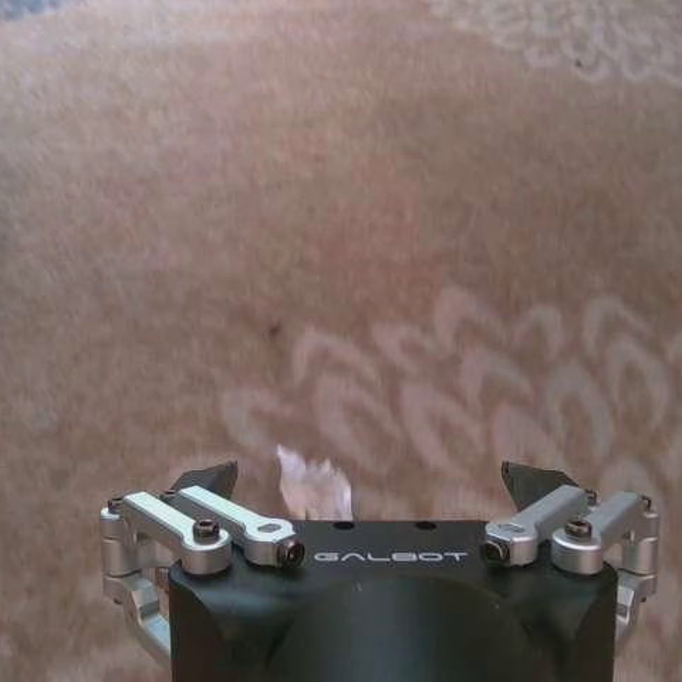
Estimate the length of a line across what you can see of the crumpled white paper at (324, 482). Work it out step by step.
Physical size ≈ 3.5 cm
Opposite edges: (279, 482), (350, 482)
Apparent size = 350 − 279 = 71 px
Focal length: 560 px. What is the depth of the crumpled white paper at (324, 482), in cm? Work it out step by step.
Distance from the camera = focal length × physical size / apparent size = 560 × 3.5 / 71 = 27.6 cm
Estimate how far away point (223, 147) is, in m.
0.45
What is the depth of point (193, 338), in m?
0.32
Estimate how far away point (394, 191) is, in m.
0.42
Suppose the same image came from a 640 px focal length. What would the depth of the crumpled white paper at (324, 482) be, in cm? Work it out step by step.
Distance from the camera = focal length × physical size / apparent size = 640 × 3.5 / 71 = 31.5 cm
